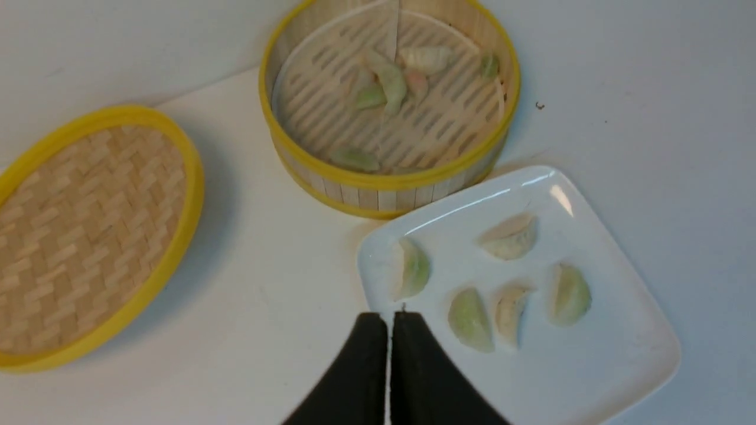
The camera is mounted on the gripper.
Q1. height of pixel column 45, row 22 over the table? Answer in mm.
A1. 140 mm.

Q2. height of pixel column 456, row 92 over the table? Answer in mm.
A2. 32 mm.

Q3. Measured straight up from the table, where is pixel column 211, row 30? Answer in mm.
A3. 68 mm.

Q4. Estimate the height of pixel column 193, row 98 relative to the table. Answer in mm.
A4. 0 mm.

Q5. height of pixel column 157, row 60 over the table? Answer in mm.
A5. 56 mm.

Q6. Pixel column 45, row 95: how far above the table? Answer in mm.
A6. 63 mm.

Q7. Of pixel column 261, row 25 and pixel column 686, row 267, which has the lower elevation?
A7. Pixel column 686, row 267.

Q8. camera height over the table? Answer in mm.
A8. 478 mm.

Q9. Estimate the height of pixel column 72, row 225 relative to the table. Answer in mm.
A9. 16 mm.

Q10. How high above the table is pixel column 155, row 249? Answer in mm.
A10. 63 mm.

